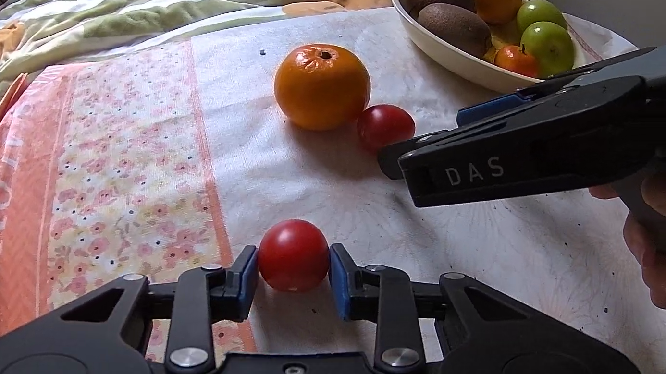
Prompt: To grasp the large orange near [320, 83], what opening width is needed? Use millimeters.
Response: 56 millimetres

Prompt: farther from camera: the large orange near [320, 83] or the green apple near [544, 40]?
Response: the green apple

